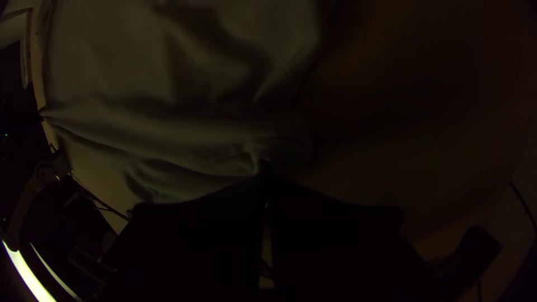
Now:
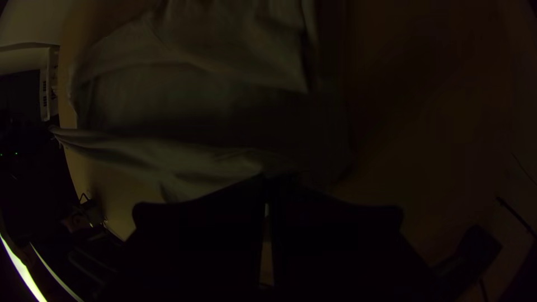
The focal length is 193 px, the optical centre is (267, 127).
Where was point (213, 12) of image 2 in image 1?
out of view
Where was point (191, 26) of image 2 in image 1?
out of view
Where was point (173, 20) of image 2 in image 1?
out of view
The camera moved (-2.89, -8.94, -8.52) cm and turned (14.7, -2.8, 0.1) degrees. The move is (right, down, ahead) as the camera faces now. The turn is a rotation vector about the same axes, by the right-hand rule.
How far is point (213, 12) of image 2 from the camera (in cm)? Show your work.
In image 1: out of view, so can't triangulate
Depth by eye ≈ 14.6 cm
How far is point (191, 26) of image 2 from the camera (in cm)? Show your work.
In image 1: out of view, so can't triangulate
Depth by eye ≈ 15.4 cm
